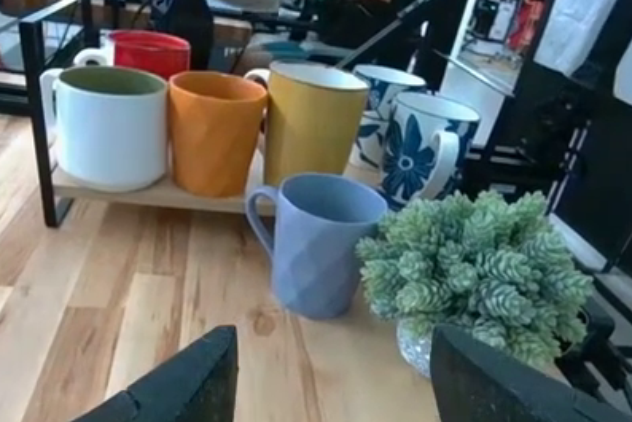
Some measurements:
Q1. Which way in the image would the yellow mug at (317,94) need to slide to cover the potted spiky plant, left or right?
A1. right

Q2. Would someone who claims the potted spiky plant lies left of the image centre be mistaken?
A2. yes

Q3. Is the yellow mug at (317,94)'s pixel column index in the image lower than the orange mug at (215,102)'s?
A3. no

Q4. Pulling the orange mug at (215,102) toward the side edge of the photo it's farthest from: right or left?
A4. right

Q5. Turn the image a quarter turn counterclockwise. Which of the orange mug at (215,102) or the blue-grey mug at (303,253) would then be further left?
A5. the orange mug

